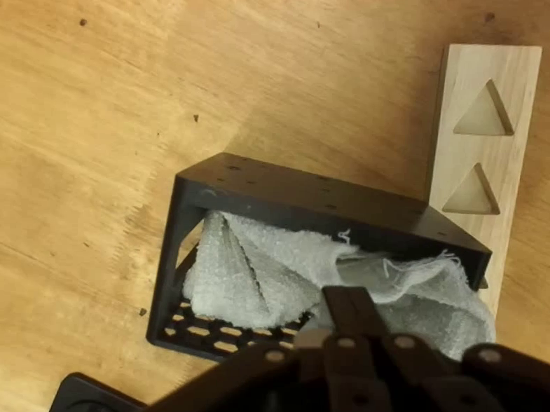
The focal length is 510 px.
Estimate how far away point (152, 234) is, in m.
0.359
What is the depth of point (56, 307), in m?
0.380
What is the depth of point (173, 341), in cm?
23.5
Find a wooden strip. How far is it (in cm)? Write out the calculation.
Pixel: (489, 80)
Edges: (432, 167), (518, 181)
Size in the image = sqrt((518 - 432)^2 + (181 - 167)^2) = 87 px
Actual size ≈ 5.2 cm
Depth = focal length * actual size / size in the image = 510 * 5.2 / 87 = 30.5 cm
